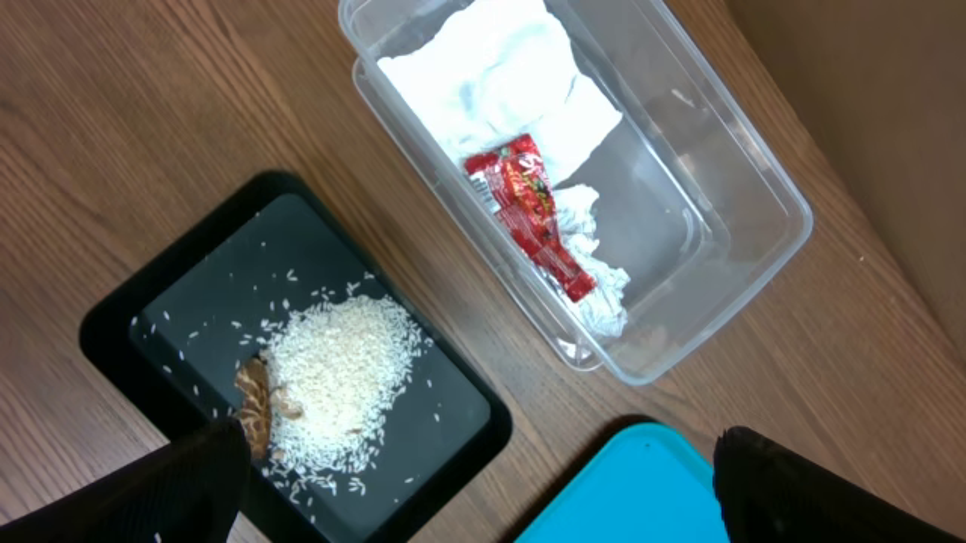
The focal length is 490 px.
Camera distance of the red wrapper located at [507, 172] in centimetres?
About 37.6 centimeters.
Which way is the red wrapper located at [507, 172], left or right of the gripper jaws?
Right.
Left or right of the claw is the black tray located at [269, 234]?
Left.
